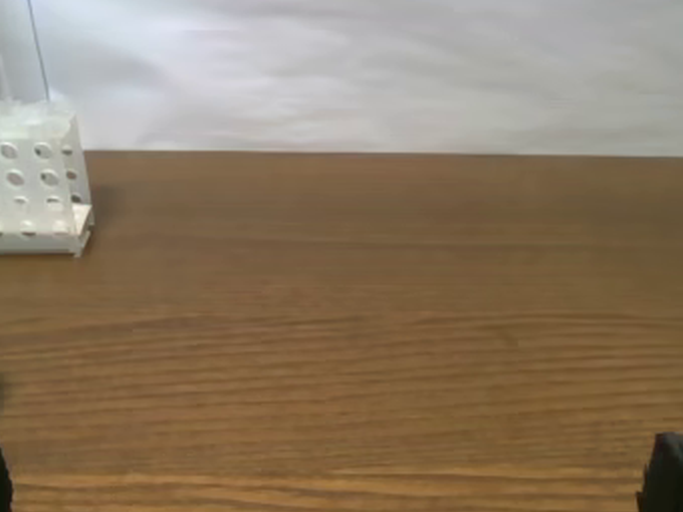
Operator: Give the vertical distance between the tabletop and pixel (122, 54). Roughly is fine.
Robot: 87 mm
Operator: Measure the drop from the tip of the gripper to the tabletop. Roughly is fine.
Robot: 168 mm
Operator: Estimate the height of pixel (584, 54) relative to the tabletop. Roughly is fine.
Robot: 97 mm
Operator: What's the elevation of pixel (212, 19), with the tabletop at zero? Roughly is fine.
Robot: 119 mm
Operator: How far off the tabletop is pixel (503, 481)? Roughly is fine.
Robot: 0 mm
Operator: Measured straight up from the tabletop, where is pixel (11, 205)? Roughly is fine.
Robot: 43 mm
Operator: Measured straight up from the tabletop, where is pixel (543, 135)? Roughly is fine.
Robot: 20 mm
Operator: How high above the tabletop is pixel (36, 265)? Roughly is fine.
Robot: 0 mm
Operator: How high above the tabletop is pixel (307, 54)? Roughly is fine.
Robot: 90 mm
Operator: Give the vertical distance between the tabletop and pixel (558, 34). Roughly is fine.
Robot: 113 mm
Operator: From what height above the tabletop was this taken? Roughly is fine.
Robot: 248 mm
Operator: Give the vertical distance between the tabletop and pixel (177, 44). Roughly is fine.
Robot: 97 mm
